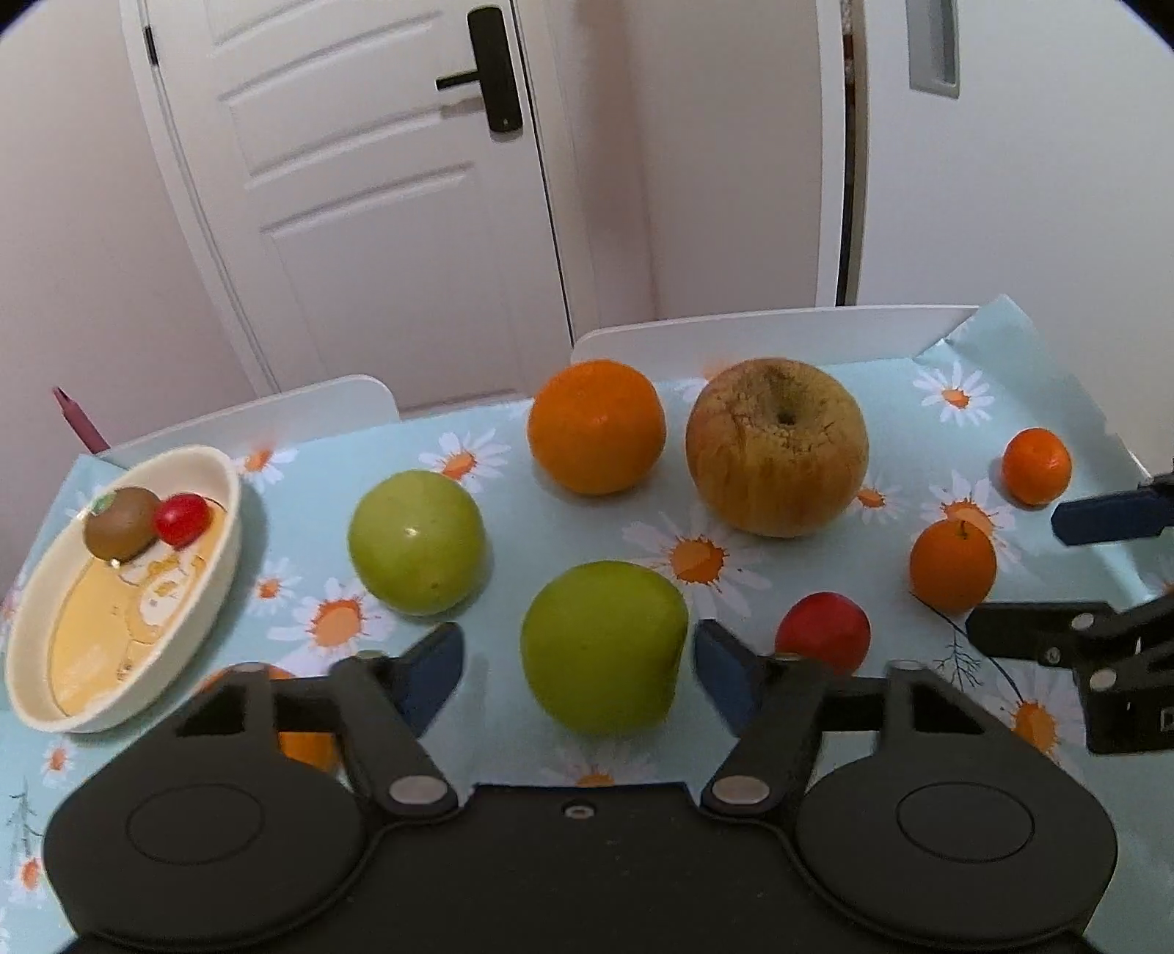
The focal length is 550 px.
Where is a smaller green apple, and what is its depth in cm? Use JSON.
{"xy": [417, 531], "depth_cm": 18.8}
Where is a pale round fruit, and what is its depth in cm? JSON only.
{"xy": [776, 439], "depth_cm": 18.0}
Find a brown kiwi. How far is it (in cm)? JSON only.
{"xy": [119, 521], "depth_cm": 24.0}
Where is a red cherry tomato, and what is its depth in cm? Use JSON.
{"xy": [825, 627], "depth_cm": 15.9}
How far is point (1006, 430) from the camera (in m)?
0.239
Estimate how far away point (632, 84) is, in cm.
79.6
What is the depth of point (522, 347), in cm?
123.2
